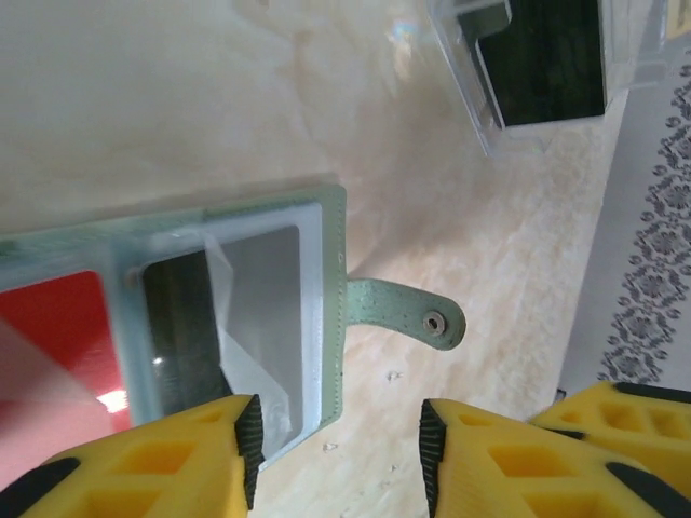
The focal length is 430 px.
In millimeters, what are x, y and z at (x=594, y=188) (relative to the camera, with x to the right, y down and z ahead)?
(290, -84, 477)

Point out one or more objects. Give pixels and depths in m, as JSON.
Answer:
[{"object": "snap strap", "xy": [416, 314], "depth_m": 0.169}]

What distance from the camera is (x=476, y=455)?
0.065 m

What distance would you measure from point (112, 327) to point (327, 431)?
123 mm

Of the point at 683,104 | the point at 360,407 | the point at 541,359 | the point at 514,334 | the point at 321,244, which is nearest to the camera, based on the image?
the point at 321,244

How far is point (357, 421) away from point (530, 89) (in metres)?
0.183

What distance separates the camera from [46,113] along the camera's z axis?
3.52 inches

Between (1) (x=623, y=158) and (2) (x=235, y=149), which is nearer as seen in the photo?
(2) (x=235, y=149)

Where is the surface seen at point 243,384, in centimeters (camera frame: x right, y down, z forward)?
(-3.1, 4.0, 13.9)

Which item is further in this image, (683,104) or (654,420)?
(683,104)

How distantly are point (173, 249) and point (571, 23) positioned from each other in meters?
0.178

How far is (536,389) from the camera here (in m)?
0.492

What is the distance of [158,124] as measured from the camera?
0.107 meters

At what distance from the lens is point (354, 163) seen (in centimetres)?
16.6

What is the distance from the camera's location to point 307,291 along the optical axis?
0.152 m

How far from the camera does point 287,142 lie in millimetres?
139

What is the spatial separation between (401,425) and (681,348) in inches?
19.66

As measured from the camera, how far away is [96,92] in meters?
0.095
